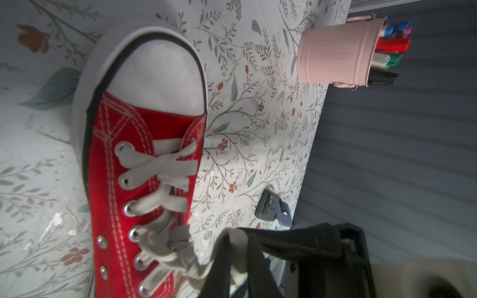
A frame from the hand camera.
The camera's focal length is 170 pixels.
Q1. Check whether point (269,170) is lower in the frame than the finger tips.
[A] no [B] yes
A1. A

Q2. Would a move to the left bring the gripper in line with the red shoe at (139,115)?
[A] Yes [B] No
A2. A

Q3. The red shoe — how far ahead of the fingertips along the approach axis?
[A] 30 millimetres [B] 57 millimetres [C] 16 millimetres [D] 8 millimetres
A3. A

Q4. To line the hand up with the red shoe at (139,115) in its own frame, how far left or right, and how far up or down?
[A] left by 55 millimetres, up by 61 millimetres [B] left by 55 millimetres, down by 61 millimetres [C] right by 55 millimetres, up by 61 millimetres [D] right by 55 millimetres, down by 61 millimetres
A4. A

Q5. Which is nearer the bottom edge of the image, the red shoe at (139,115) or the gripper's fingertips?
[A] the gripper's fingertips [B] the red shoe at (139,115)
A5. A

